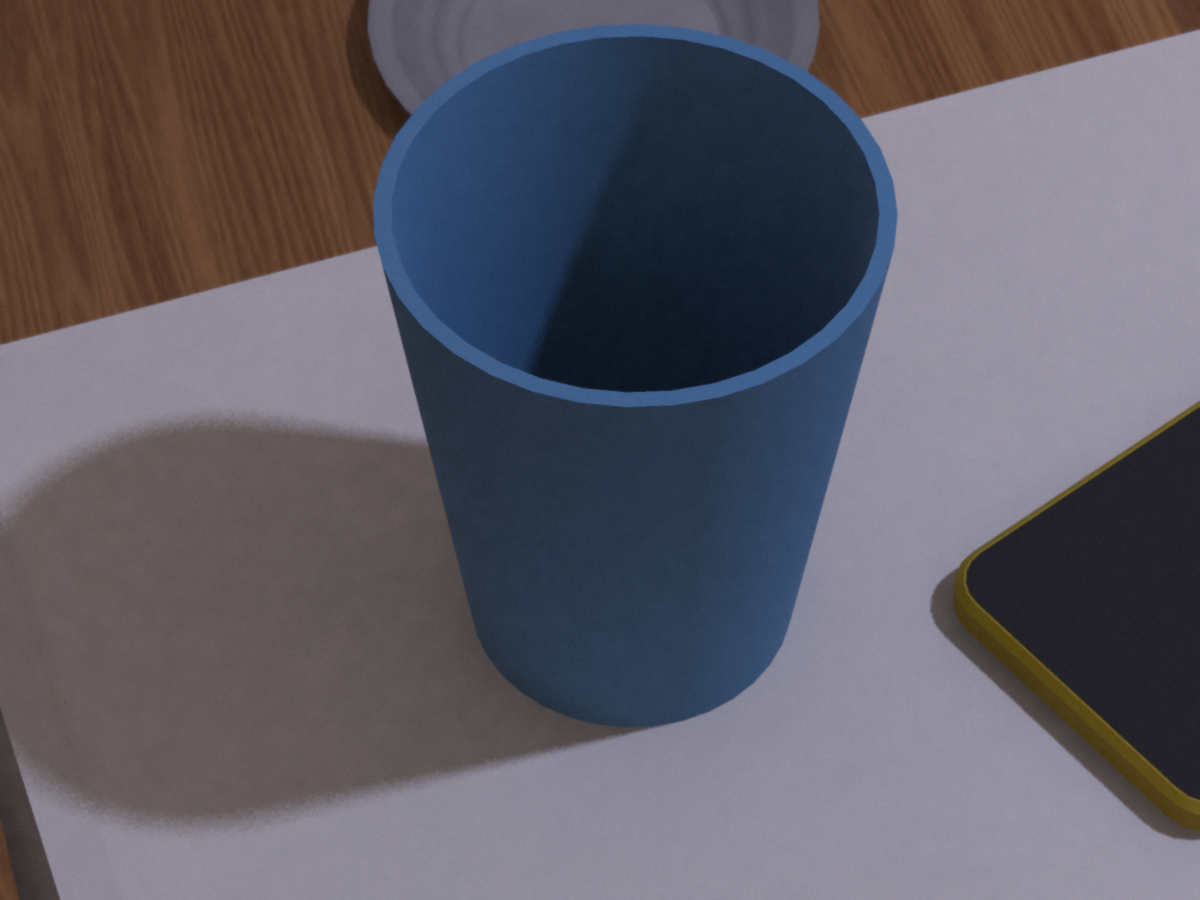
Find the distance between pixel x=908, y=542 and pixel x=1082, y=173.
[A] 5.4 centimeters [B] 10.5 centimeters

[B]

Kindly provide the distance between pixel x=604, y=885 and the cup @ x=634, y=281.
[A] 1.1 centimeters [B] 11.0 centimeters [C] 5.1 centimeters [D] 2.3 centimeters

[B]

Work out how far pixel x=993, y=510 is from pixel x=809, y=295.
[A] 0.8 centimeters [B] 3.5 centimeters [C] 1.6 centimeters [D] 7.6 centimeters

[D]

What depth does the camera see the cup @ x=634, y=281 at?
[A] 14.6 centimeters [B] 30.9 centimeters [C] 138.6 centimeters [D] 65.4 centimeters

[D]

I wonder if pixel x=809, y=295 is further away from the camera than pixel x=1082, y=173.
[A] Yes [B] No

[B]

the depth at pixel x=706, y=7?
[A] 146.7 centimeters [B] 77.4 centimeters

[A]

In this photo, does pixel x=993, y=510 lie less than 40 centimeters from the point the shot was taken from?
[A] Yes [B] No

[B]

